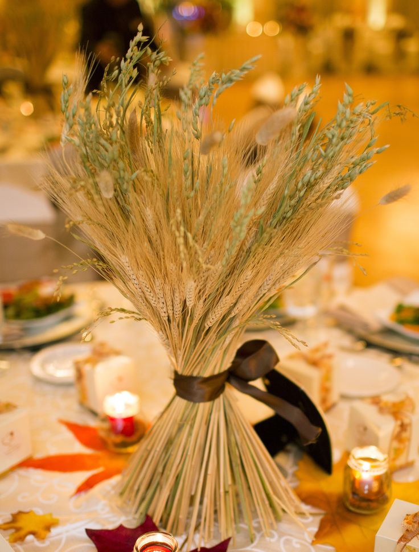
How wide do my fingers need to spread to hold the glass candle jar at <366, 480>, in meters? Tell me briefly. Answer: 0.06m, roughly.
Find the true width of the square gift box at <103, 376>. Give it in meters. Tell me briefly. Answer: Roughly 0.07m.
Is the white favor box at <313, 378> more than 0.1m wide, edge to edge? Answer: No.
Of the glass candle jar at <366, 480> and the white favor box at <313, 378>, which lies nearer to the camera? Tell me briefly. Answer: Should be the glass candle jar.
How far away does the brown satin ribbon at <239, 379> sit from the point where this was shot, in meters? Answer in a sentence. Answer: It's 1.11m away.
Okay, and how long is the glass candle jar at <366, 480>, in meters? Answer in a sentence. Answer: It's about 0.08m long.
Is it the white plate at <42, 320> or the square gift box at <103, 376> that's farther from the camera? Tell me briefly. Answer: The white plate, by depth.
